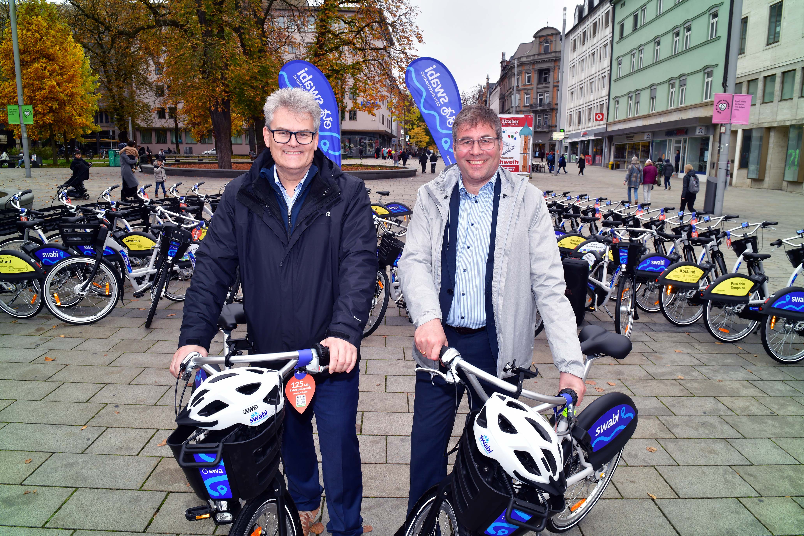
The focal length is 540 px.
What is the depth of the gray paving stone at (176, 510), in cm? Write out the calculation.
Opposite edges: (150, 524), (215, 526)
Physical size ~ 34.1 cm
Apparent size = sqrt((215 - 150)**2 + (526 - 524)**2) = 65 px
Distance = focal length * physical size / apparent size = 540 * 34.1 / 65 = 283.3 cm
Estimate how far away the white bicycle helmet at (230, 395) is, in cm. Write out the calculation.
Opposite edges: (177, 418), (284, 407)
Physical size ~ 33.5 cm
Apparent size = sqrt((284 - 177)**2 + (418 - 407)**2) = 108 px
Distance = focal length * physical size / apparent size = 540 * 33.5 / 108 = 167.5 cm
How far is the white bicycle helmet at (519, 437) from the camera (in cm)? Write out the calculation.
Opposite edges: (475, 419), (565, 483)
Physical size ~ 32.9 cm
Apparent size = sqrt((565 - 475)**2 + (483 - 419)**2) = 110 px
Distance = focal length * physical size / apparent size = 540 * 32.9 / 110 = 161.5 cm
